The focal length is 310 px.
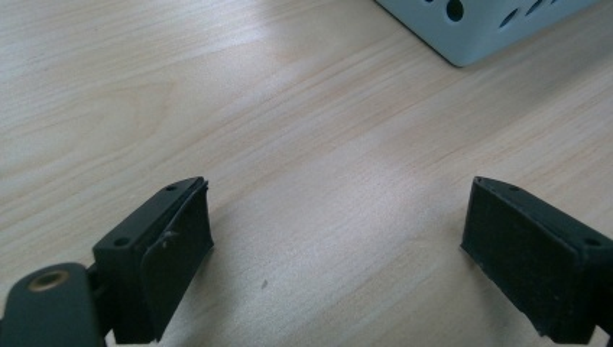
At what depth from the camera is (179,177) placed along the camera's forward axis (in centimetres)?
14.5

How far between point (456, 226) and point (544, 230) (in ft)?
0.23

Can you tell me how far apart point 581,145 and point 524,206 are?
12.1cm

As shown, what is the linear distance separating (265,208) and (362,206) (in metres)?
0.04

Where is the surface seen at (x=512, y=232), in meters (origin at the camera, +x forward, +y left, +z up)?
(0.080, -0.053, -0.015)

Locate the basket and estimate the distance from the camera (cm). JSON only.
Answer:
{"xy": [477, 28], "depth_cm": 15.7}

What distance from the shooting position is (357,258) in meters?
0.13

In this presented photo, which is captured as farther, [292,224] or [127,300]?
[292,224]

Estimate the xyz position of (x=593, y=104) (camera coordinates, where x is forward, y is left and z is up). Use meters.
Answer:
(0.172, -0.160, 0.038)

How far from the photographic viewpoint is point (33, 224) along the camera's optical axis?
5.21 inches

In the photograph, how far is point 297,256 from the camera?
129 mm

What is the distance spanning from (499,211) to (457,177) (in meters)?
0.07

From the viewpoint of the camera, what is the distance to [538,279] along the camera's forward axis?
7.2 centimetres

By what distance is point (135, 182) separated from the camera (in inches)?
5.61

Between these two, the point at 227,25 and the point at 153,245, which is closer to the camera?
the point at 153,245

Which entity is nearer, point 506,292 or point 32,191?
point 506,292

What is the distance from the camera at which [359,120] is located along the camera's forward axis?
0.16m

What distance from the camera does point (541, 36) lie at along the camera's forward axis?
19.6 cm
